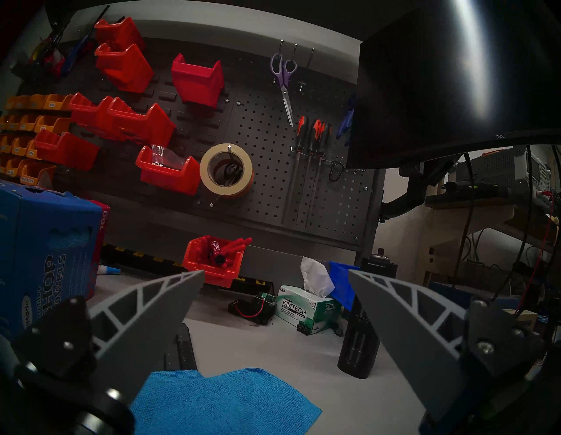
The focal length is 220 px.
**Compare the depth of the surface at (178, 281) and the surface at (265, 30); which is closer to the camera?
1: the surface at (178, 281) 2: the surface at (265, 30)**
1

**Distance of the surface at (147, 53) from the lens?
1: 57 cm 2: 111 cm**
1

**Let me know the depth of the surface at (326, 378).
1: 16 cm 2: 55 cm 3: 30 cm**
3

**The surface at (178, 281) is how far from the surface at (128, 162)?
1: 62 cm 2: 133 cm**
1

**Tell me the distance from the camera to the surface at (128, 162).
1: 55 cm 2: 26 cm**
1

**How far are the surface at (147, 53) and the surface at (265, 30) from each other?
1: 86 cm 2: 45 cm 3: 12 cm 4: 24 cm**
2

